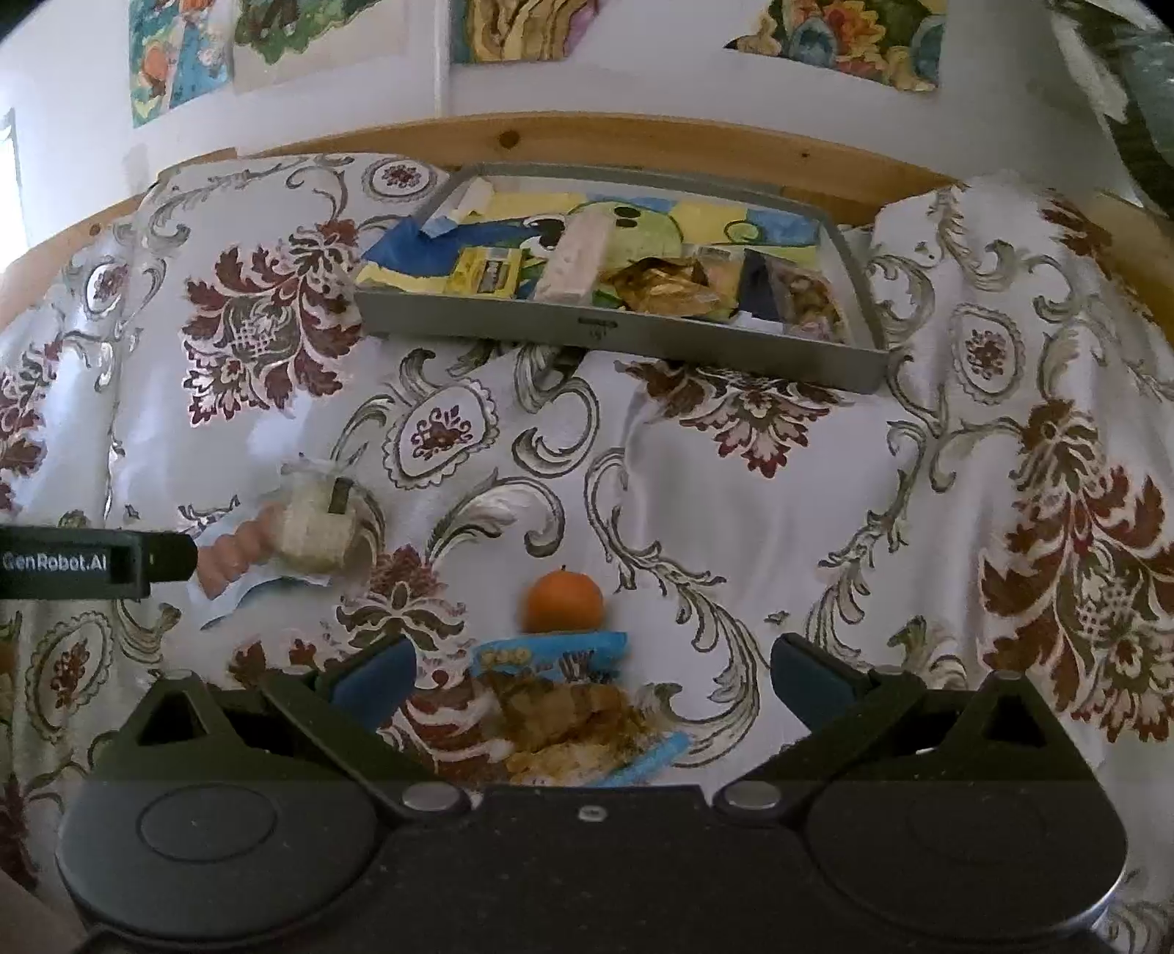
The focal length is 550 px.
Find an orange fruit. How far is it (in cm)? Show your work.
Location: (564, 601)
Opposite edges: (523, 600), (603, 598)
Size in pixels = sqrt((603 - 523)^2 + (600 - 598)^2) = 80 px
Physical size ≈ 3.8 cm
Distance from the camera = focal length * physical size / size in pixels = 550 * 3.8 / 80 = 26.1 cm
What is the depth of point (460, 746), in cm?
21.1
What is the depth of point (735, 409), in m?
0.299
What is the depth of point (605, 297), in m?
0.349
